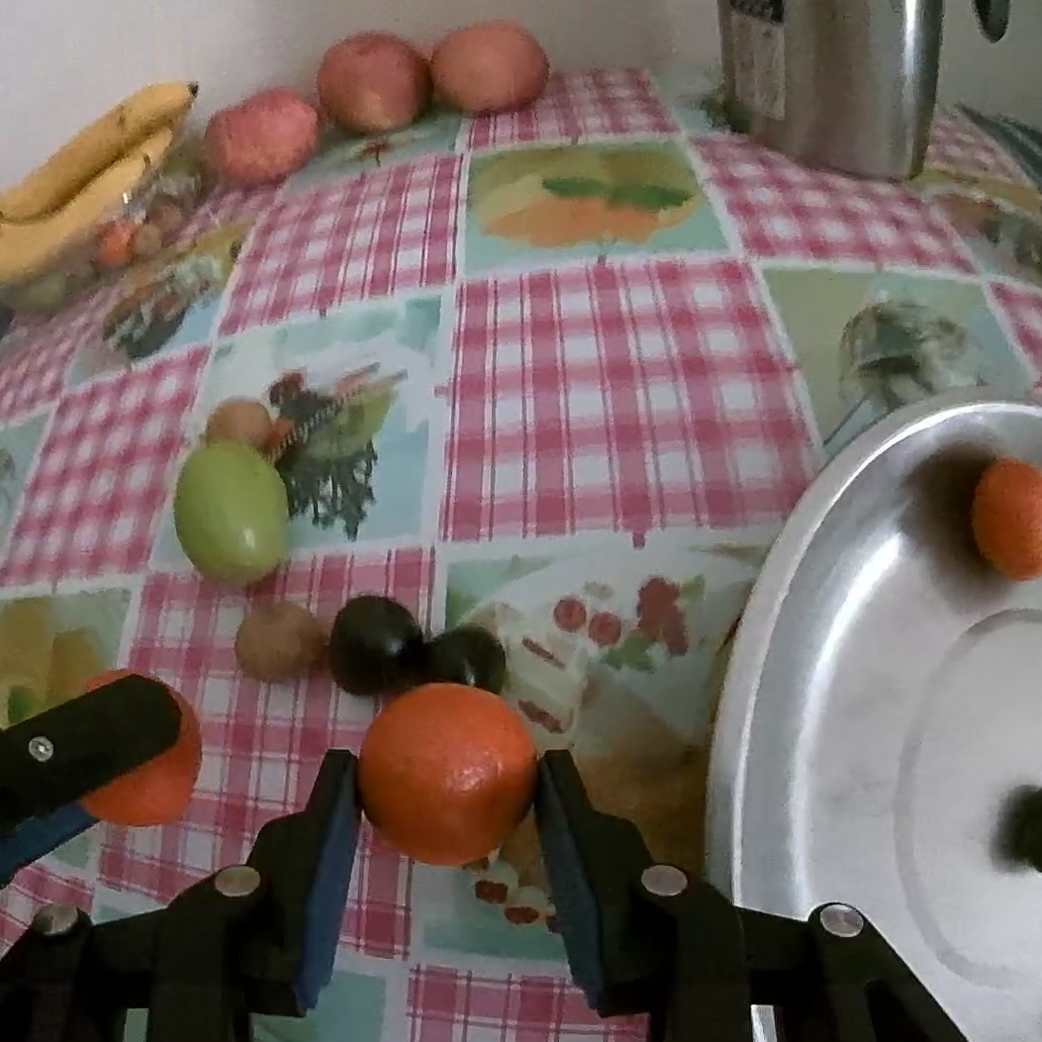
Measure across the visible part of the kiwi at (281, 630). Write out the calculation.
True size ≈ 2.4 cm
Endpoints: (275, 682), (286, 601)
Size in the image = √((286 − 275)² + (682 − 601)²) = 82 px
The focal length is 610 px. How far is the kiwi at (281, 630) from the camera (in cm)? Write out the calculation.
Depth = focal length × true size / size in the image = 610 × 2.4 / 82 = 17.9 cm
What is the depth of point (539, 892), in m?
0.145
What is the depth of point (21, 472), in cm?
28.7
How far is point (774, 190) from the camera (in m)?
0.202
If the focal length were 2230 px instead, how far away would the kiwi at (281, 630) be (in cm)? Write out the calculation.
Depth = focal length × true size / size in the image = 2230 × 2.4 / 82 = 65.3 cm
